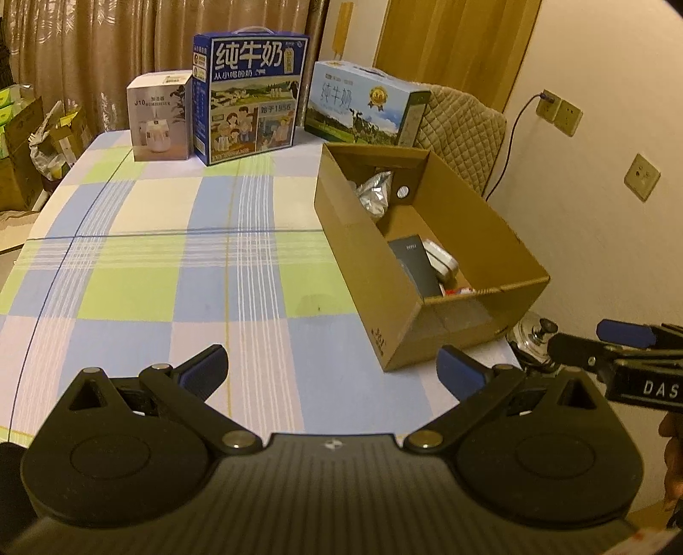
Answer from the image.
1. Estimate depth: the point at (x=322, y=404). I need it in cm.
Somewhere near 32.2 centimeters.
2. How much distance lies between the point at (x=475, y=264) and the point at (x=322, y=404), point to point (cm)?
Around 32.6 centimeters.
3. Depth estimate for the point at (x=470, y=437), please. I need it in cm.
Its depth is about 5.7 centimeters.
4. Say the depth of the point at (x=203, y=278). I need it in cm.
Depth: 41.6 centimeters.
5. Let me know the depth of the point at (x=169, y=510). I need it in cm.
It's 3.6 centimeters away.
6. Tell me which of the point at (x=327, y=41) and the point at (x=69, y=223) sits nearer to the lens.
The point at (x=69, y=223), by the look of it.
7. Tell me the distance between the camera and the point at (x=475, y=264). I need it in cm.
It's roughly 47.8 centimeters from the lens.
